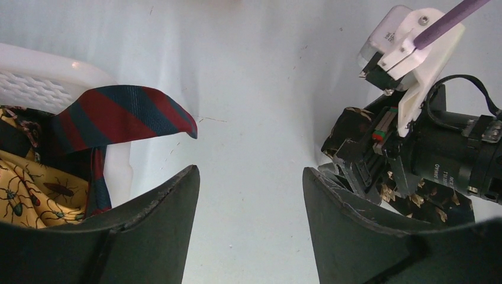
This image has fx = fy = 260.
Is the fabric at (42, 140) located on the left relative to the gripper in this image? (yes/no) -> Yes.
